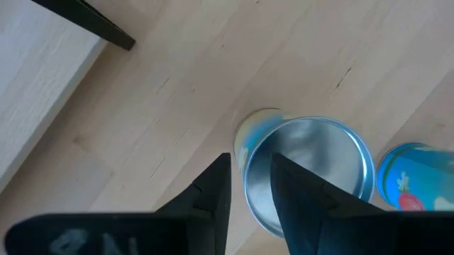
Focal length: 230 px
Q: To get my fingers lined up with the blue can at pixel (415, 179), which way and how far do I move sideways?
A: 14.0 cm right
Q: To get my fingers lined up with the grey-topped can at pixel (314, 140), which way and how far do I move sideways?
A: 3.8 cm right
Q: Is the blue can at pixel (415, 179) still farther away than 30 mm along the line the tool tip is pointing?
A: Yes
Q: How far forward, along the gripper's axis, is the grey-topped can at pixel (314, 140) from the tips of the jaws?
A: About 2.1 cm
